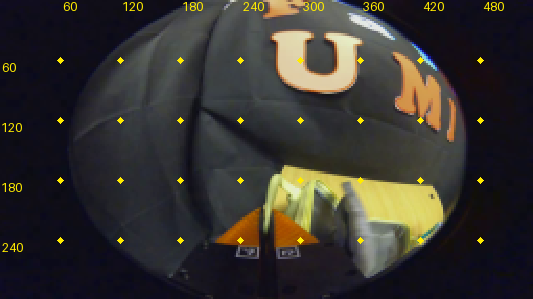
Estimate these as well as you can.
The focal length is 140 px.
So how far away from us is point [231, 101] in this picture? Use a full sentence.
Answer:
As far as I can tell, point [231, 101] is 0.525 m from the camera.
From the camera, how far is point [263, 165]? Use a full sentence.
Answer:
The distance from the camera to point [263, 165] is 0.689 m.
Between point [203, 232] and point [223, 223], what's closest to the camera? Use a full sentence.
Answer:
Looking at point [203, 232] and point [223, 223], what sits nearer the lens is point [203, 232].
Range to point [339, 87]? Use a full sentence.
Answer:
The picture puts point [339, 87] at a depth of 0.361 m.
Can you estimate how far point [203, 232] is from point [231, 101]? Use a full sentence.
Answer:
Point [231, 101] and point [203, 232] are 0.870 m apart.
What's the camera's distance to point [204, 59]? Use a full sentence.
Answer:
The range from the camera to point [204, 59] is 0.408 m.
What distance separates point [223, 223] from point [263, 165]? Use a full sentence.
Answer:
The segment joining point [223, 223] and point [263, 165] has a length of 0.583 m.
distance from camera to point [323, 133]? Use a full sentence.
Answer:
Point [323, 133] lies at roughly 0.491 m from the camera.
